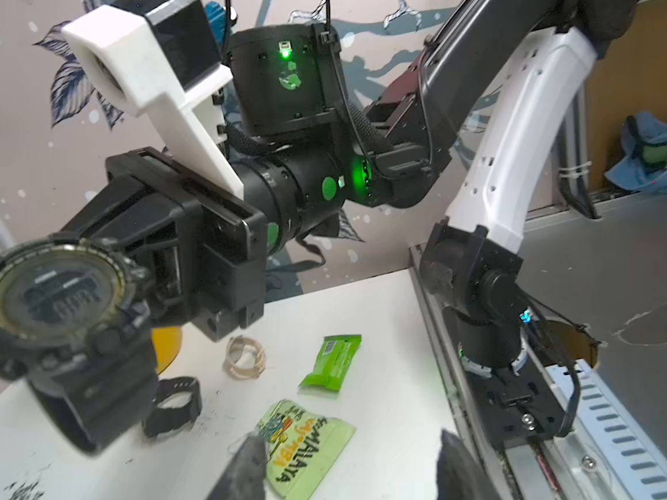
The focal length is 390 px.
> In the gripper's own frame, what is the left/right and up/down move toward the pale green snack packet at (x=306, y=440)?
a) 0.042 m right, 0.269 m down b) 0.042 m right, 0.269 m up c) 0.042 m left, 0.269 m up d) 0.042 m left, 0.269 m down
d
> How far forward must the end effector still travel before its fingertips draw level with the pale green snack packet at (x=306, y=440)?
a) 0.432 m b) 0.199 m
b
